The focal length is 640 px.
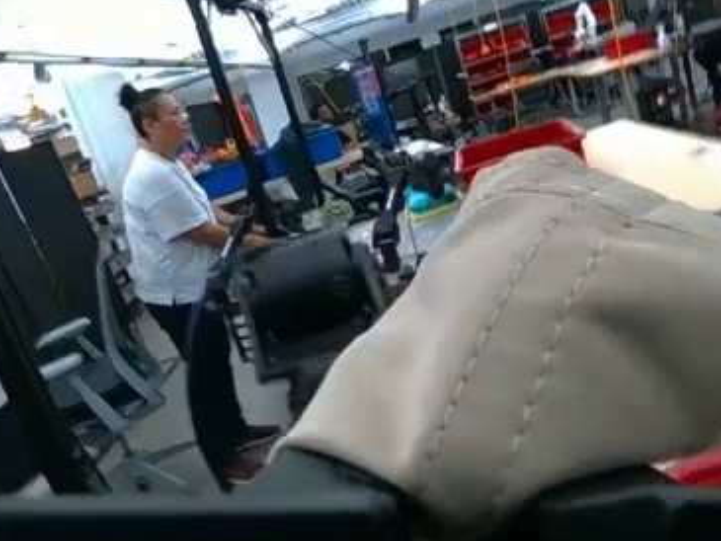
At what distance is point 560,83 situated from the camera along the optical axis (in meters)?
4.625

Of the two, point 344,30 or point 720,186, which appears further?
point 344,30

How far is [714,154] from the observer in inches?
85.13

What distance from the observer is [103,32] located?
14.077 feet

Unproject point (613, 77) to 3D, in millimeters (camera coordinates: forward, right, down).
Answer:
(4368, 1733, -1322)

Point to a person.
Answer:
(168, 216)

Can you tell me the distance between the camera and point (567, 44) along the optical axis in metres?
4.616

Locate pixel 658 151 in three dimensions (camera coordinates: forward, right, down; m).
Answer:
(2.440, 1.138, -0.457)

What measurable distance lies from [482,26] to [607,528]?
498.4 cm

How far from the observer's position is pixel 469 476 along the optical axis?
6.2 centimetres

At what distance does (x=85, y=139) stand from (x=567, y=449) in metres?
4.772

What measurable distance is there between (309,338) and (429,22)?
184.51 inches

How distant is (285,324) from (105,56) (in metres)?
4.567

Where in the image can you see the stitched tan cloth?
(567, 334)

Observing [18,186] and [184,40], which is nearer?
[18,186]

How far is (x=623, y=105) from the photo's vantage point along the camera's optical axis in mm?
4396

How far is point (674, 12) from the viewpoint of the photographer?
445.9cm

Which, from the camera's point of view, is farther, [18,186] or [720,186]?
[18,186]

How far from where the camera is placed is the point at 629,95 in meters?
4.322
